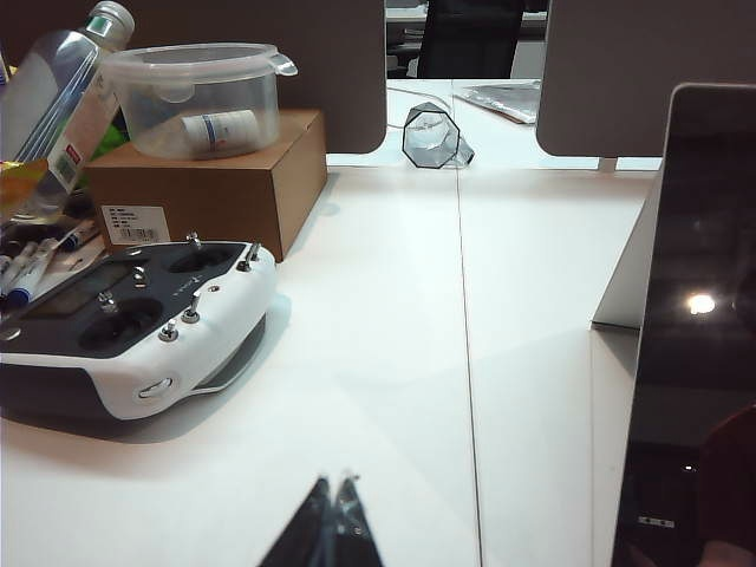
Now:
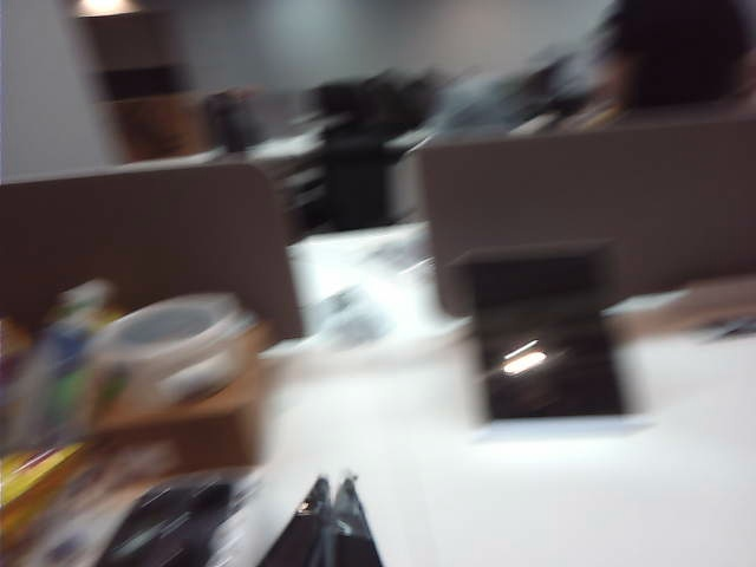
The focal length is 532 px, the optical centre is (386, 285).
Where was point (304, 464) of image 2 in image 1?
[346, 265]
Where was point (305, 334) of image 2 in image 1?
[374, 138]
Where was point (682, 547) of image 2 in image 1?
out of view
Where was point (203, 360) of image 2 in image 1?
[233, 100]
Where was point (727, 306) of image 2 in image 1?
out of view
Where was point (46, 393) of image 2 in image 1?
[37, 110]
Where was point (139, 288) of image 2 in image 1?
[179, 36]
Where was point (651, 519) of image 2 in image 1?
out of view
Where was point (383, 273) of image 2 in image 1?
[481, 111]
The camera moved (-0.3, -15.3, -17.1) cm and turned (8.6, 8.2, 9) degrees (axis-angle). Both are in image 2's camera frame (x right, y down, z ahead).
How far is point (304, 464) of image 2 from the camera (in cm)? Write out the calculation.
Match in image 1: (346, 265)
Lens distortion: small
With the camera's turn undone = (346, 265) rotated by (-8.6, -8.2, -9) degrees = (271, 358)
Disparity in y = 358 - 464 = -106 px
Pixels from centre = 358 - 285 = 73 px
Depth = (focal length × move down - pixels from centre × move ahead) / disparity = (532 × (-15.3) - 73 × (-17.1)) / (-106) = (-8139.6 - (-1248.3)) / (-106) = -6891.3 / (-106) = 65.0 cm
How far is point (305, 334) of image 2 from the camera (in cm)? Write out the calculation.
Match in image 1: (374, 138)
Lens distortion: small
With the camera's turn undone = (374, 138) rotated by (-8.6, -8.2, -9) degrees = (282, 229)
Disparity in y = 229 - 334 = -105 px
Pixels from centre = 229 - 285 = -56 px
Depth = (focal length × move down - pixels from centre × move ahead) / disparity = (532 × (-15.3) - (-56) × (-17.1)) / (-105) = (-8139.6 - 957.6) / (-105) = -9097.2 / (-105) = 86.6 cm
